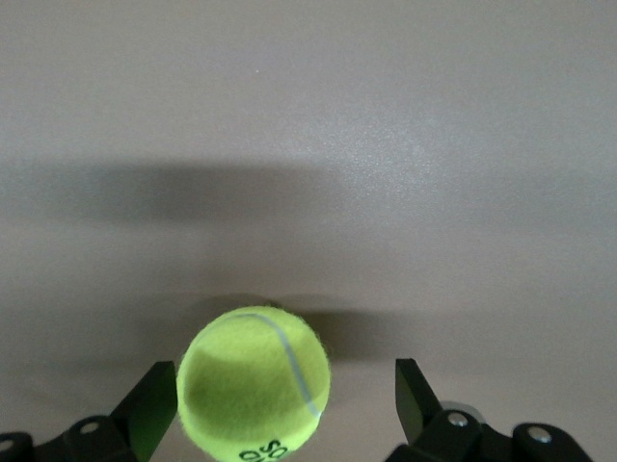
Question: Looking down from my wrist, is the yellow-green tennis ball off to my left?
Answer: yes

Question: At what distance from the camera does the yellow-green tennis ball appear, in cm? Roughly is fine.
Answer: around 15 cm

